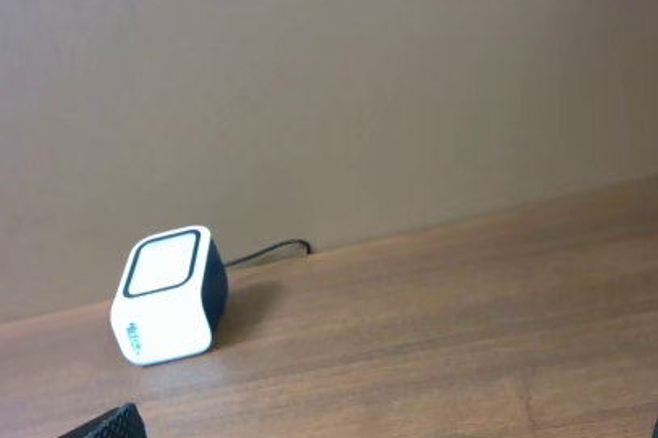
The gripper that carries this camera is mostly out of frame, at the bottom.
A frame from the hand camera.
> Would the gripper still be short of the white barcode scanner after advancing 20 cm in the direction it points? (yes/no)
yes
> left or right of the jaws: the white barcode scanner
left
